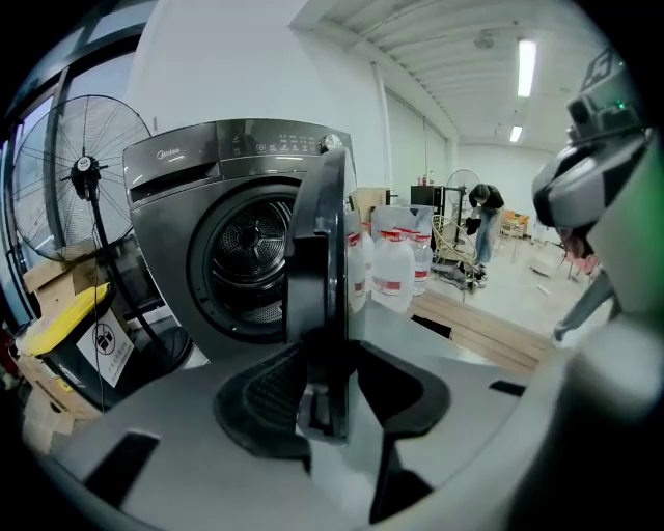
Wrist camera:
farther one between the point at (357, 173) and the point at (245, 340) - The point at (357, 173).
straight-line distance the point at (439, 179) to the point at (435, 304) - 386.4 centimeters.
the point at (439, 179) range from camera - 325.5 centimeters.
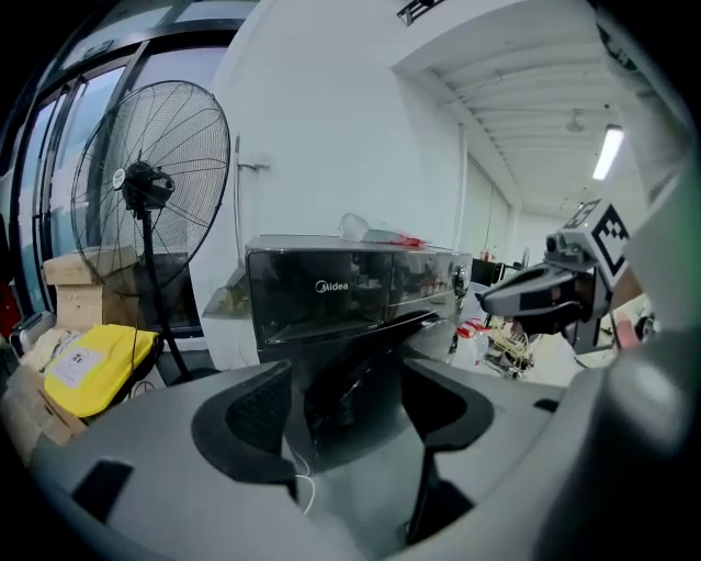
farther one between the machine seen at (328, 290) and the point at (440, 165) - The point at (440, 165).
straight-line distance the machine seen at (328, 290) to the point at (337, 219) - 85.5 centimeters.
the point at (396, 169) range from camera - 108.9 centimeters.
